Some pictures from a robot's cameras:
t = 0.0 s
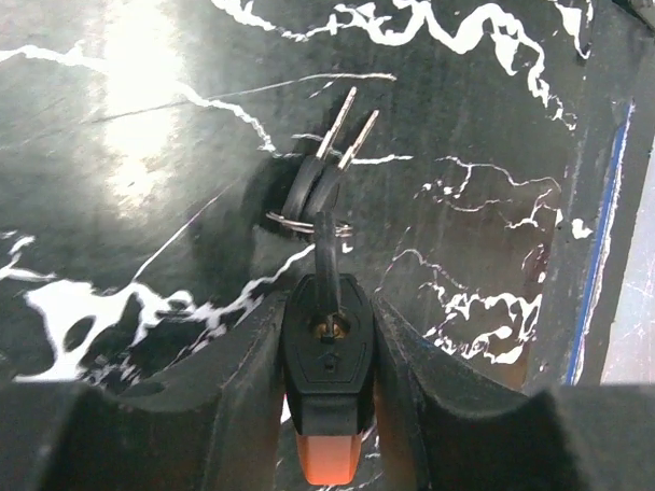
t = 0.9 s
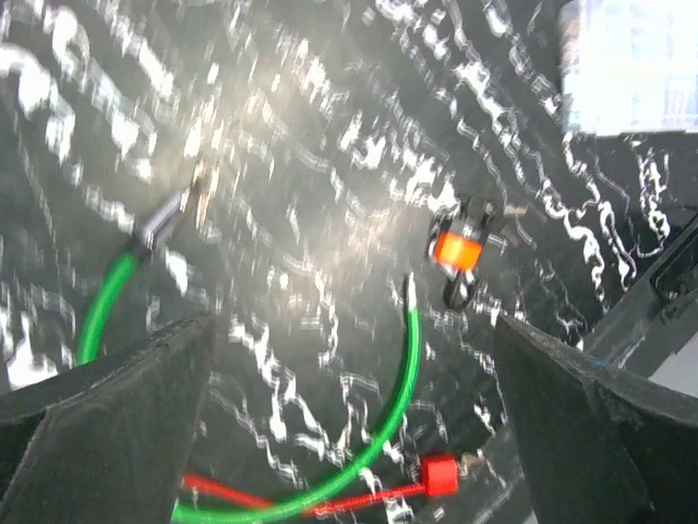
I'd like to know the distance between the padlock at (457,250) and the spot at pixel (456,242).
0.3 inches.
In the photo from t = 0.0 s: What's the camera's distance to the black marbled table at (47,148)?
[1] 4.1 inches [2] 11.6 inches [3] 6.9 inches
[1]
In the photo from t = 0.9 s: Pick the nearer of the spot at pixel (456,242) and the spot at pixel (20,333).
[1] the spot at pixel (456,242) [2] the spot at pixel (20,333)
[2]
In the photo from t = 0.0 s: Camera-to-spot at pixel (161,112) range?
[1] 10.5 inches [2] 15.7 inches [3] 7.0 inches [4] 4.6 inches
[4]
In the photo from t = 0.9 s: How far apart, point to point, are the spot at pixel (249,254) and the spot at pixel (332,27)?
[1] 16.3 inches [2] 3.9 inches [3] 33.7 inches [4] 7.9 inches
[4]
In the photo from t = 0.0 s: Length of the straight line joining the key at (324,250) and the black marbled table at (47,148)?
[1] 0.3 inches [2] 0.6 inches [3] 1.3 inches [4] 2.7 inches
[4]
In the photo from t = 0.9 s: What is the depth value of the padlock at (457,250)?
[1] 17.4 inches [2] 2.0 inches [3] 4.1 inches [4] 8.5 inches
[1]
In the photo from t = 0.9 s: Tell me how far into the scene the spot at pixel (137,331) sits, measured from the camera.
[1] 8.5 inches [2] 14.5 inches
[2]
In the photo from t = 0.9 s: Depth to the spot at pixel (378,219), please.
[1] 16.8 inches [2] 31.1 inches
[1]
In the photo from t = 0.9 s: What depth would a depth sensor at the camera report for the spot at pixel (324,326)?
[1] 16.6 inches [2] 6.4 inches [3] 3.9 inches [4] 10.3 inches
[1]
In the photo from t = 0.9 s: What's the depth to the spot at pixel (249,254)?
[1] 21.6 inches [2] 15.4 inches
[2]
